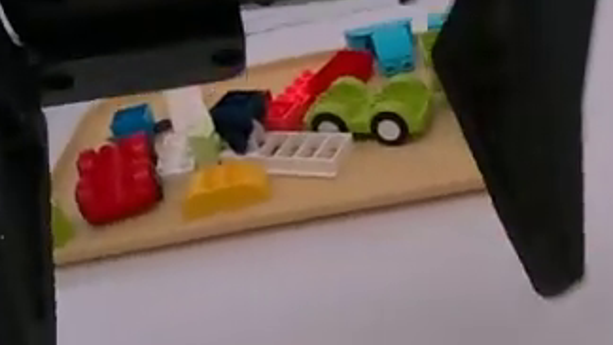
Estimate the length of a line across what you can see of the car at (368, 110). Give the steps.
Real span ≈ 9.5 cm
Edge pixels: (309, 110), (432, 110)
Span in the image = 432 − 309 = 123 px
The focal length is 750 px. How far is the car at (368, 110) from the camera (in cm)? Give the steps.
Depth = focal length × real span / span in the image = 750 × 9.5 / 123 = 57.9 cm
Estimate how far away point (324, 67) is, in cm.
65.8
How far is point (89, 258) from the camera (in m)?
0.524
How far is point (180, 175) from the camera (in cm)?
58.4
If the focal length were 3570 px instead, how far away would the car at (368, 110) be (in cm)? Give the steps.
Depth = focal length × real span / span in the image = 3570 × 9.5 / 123 = 275.7 cm
